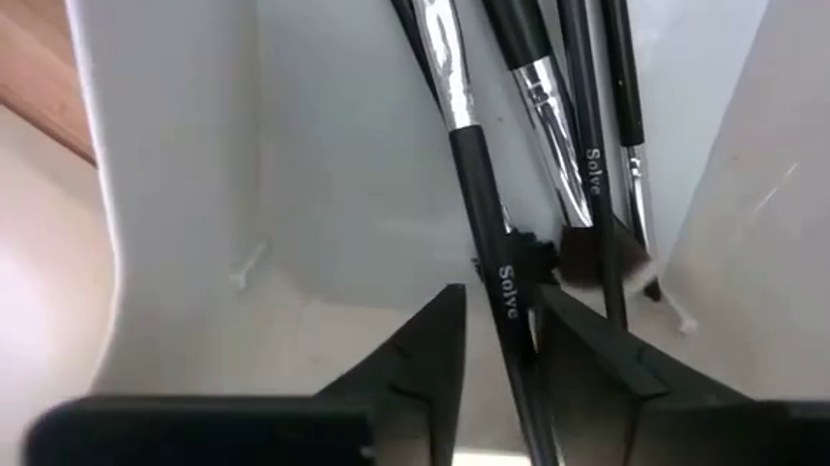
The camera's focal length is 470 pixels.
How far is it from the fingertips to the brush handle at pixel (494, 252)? ~1.5 cm
